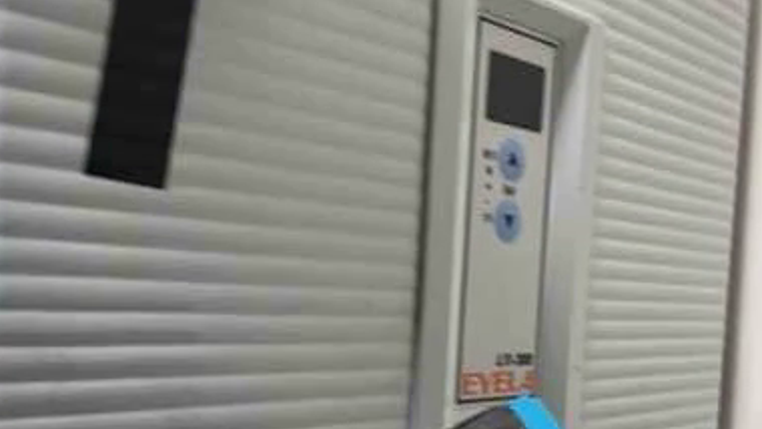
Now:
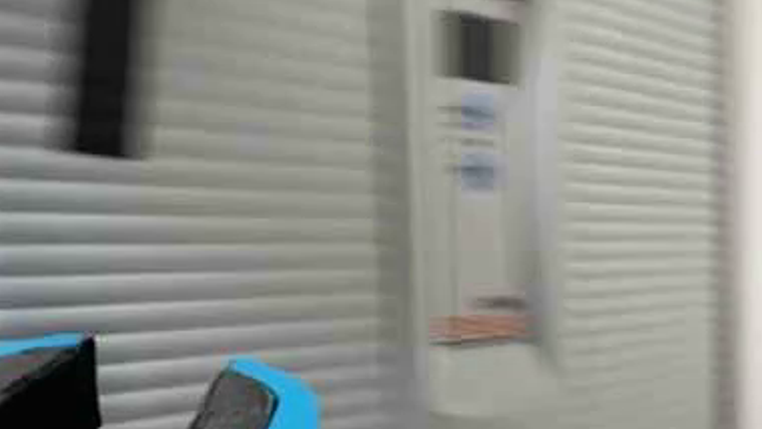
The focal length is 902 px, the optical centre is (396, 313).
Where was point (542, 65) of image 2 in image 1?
[576, 116]
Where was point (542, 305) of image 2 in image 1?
[552, 365]
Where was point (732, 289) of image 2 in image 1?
[737, 356]
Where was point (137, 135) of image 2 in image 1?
[166, 161]
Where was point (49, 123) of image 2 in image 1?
[74, 141]
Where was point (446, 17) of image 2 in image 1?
[488, 58]
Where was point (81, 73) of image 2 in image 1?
[113, 89]
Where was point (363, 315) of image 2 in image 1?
[384, 368]
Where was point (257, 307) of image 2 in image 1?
[276, 354]
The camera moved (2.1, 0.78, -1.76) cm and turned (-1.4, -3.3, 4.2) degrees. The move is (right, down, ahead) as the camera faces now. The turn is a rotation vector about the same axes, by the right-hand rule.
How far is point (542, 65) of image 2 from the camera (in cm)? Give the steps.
Same point in image 1: (576, 116)
Lens distortion: small
Corrected for the turn = (576, 116) rotated by (1.4, 3.3, -4.2) degrees = (616, 75)
Parallax in x = 616 - 542 = 74 px
Pixels from centre = 616 - 396 = 220 px
Depth = (focal length * move right - pixels from centre * move ahead) / parallax = (902 * 2.1 - 220 * (-1.76)) / 74 = (1894.2 - (-387.2)) / 74 = 2281.4 / 74 = 30.8 cm
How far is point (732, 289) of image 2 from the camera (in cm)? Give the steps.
Same point in image 1: (737, 356)
Lens distortion: small
Corrected for the turn = (737, 356) rotated by (1.4, 3.3, -4.2) degrees = (799, 307)
Parallax in x = 799 - 732 = 67 px
Pixels from centre = 799 - 396 = 403 px
Depth = (focal length * move right - pixels from centre * move ahead) / parallax = (902 * 2.1 - 403 * (-1.76)) / 67 = (1894.2 - (-709.28)) / 67 = 2603.48 / 67 = 38.9 cm
